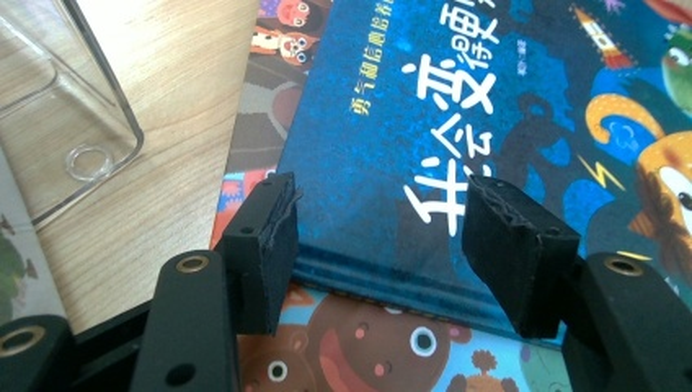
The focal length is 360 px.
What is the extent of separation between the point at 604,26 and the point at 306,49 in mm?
165

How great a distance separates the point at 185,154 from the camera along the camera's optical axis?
0.142 meters

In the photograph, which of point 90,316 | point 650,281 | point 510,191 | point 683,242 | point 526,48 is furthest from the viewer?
point 526,48

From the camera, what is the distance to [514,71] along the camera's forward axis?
6.30 inches

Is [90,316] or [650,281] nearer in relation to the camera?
[650,281]

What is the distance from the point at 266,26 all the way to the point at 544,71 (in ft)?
0.419

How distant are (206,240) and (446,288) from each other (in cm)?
8.6

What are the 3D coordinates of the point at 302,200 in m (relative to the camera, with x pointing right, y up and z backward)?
(-0.014, -0.001, -0.115)

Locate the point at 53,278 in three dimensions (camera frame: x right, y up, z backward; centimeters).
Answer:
(-9.6, -2.7, -11.5)

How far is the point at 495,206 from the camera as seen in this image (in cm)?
8.4

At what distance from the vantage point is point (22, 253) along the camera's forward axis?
0.113 metres

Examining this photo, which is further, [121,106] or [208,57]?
[208,57]

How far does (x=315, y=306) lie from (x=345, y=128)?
0.204 feet

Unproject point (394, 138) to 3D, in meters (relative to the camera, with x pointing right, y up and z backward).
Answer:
(0.018, 0.021, -0.131)

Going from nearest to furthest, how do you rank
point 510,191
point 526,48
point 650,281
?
point 650,281 → point 510,191 → point 526,48

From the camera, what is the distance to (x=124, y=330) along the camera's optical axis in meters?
0.066

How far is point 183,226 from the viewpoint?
131 mm

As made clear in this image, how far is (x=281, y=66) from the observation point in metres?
0.143

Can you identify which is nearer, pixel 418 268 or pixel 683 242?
pixel 418 268

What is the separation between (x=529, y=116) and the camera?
0.151 m

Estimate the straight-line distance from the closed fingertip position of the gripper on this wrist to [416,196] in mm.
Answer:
19

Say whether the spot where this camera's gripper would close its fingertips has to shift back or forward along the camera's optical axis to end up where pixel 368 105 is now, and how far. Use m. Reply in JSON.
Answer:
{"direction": "forward", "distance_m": 0.023}

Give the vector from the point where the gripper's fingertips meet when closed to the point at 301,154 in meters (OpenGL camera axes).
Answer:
(-0.025, 0.016, -0.010)

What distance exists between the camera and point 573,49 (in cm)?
17.6

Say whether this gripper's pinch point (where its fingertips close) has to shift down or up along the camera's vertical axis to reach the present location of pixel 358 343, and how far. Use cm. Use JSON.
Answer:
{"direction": "down", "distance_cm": 4.3}

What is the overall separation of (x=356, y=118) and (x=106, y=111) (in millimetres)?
100

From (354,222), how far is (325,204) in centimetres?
1.1
